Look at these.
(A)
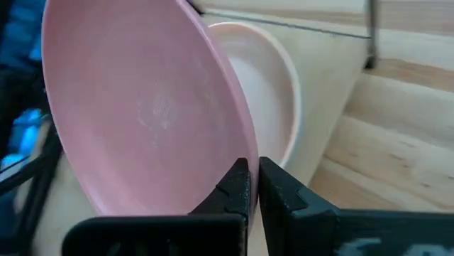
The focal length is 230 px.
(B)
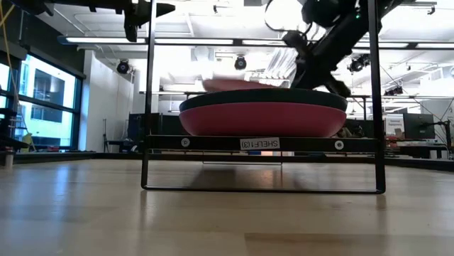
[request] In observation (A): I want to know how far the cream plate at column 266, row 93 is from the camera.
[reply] 9.1 inches
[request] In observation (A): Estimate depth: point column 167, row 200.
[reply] 6.0 inches
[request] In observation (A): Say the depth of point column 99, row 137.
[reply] 6.9 inches
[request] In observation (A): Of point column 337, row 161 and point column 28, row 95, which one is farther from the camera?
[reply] point column 28, row 95
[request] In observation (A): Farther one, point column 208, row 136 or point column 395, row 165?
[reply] point column 395, row 165
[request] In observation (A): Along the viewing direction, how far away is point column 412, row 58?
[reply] 8.2 inches
